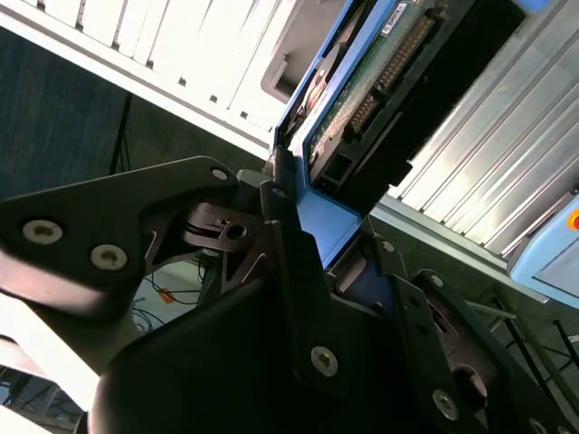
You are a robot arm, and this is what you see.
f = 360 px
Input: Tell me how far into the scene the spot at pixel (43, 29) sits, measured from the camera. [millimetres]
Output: The spot at pixel (43, 29) sits about 388 mm away.
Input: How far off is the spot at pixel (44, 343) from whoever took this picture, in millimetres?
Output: About 66 mm from the camera.
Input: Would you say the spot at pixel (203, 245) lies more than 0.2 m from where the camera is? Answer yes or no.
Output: no
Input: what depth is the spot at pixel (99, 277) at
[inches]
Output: Approximately 2.5 in.
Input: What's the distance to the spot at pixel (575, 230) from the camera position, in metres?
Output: Approximately 0.469 m.
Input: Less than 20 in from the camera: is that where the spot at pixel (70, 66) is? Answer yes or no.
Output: no
